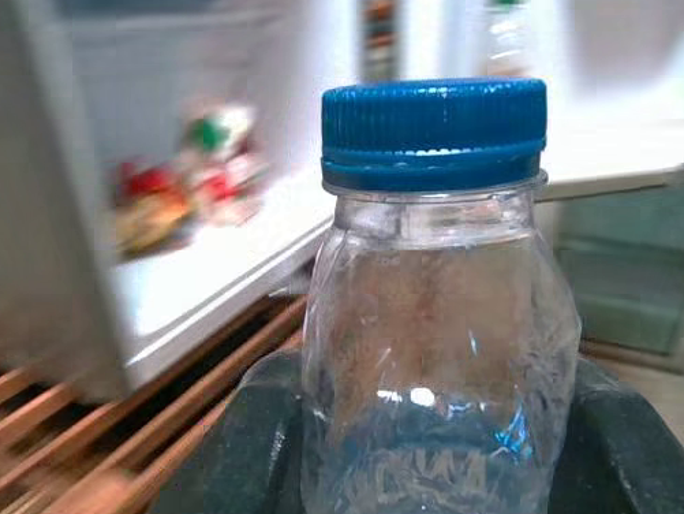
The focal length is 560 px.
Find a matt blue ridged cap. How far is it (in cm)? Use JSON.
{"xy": [433, 129], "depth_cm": 6.4}
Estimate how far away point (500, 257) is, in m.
0.072
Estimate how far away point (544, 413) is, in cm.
7.5
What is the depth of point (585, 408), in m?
0.073
